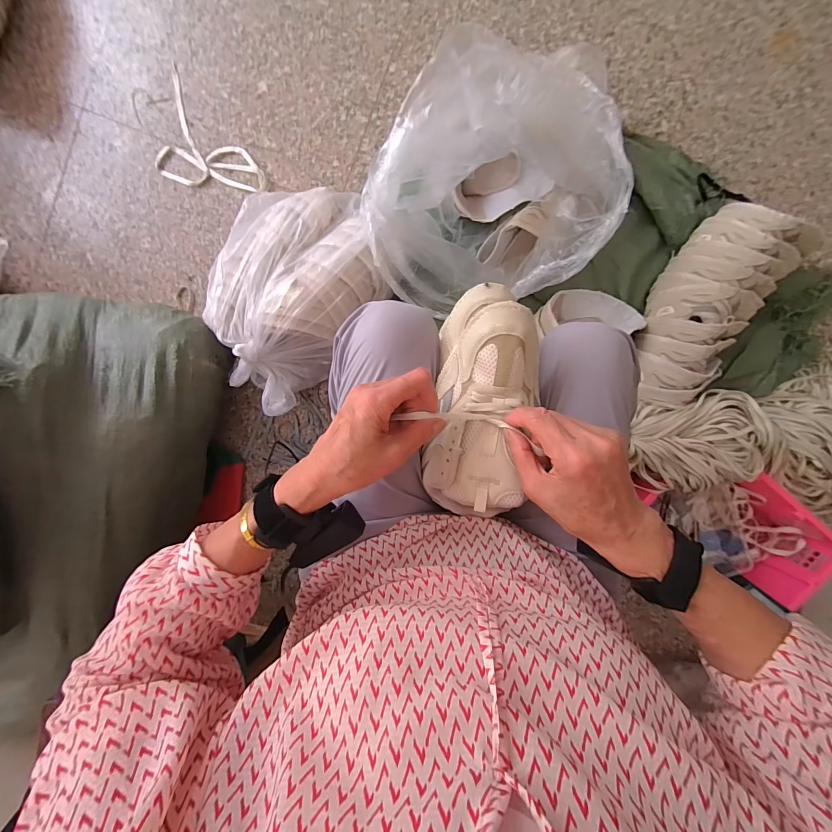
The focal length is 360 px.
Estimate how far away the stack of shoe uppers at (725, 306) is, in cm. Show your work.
Edges: (787, 213), (640, 398)
Physical size ≈ 44.6 cm
Apparent size = √((787 − 640)² + (398 − 213)²) = 236 px
Depth = focal length × physical size ÷ apparent size = 360 × 44.6 ÷ 236 = 68.0 cm
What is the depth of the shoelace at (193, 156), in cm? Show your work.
Edges: (172, 76), (266, 189)
Physical size ≈ 32.5 cm
Apparent size = √((266 − 172)² + (189 − 76)²) = 147 px
Depth = focal length × physical size ÷ apparent size = 360 × 32.5 ÷ 147 = 79.6 cm
